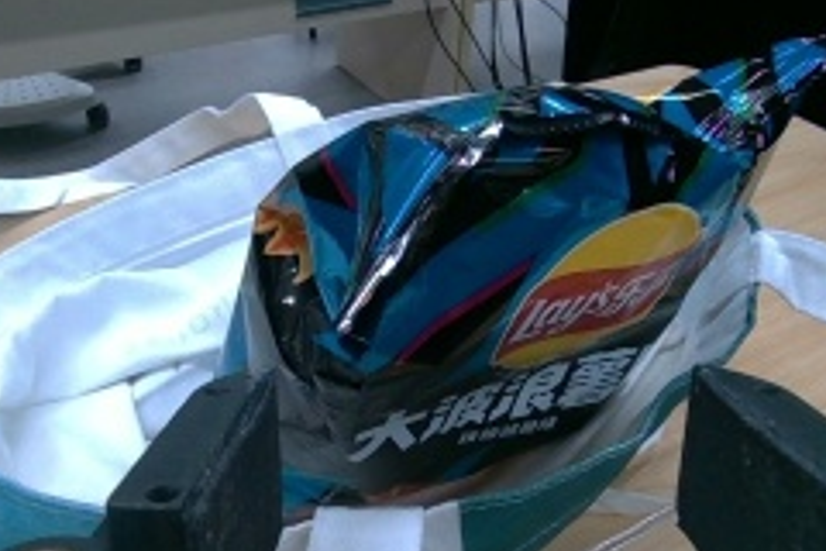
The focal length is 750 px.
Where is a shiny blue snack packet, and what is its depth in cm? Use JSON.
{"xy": [486, 239], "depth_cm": 14.9}
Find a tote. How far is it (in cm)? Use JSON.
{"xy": [56, 352], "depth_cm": 29.8}
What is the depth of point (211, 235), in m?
0.34
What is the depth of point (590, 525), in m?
0.30
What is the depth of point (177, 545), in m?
0.07
